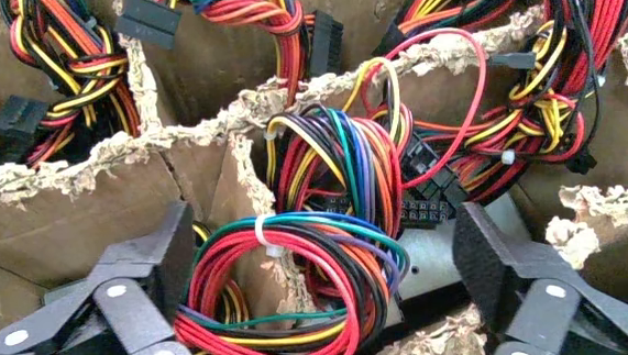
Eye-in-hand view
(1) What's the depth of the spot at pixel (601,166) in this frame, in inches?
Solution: 8.4
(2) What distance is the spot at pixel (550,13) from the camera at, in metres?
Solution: 0.201
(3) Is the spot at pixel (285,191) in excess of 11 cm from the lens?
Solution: Yep.
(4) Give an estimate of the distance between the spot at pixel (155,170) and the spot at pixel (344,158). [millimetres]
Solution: 73
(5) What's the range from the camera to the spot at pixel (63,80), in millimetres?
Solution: 205
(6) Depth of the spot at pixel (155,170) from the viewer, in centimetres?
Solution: 18.2
